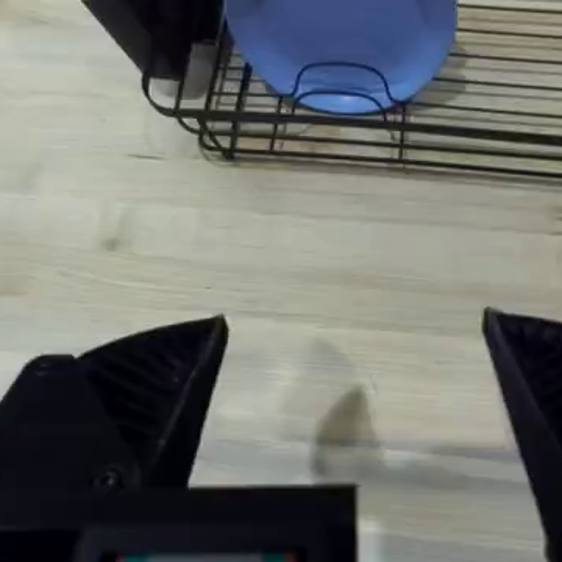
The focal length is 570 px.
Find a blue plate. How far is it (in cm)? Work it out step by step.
Location: (341, 44)
Edge pixels: (242, 57), (445, 57)
Span in pixels = 445 - 242 = 203 px
Physical span ~ 16.6 cm
Depth = focal length * physical span / span in pixels = 570 * 16.6 / 203 = 46.6 cm
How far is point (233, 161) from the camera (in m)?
0.507
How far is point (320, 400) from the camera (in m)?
0.443
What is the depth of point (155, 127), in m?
0.521
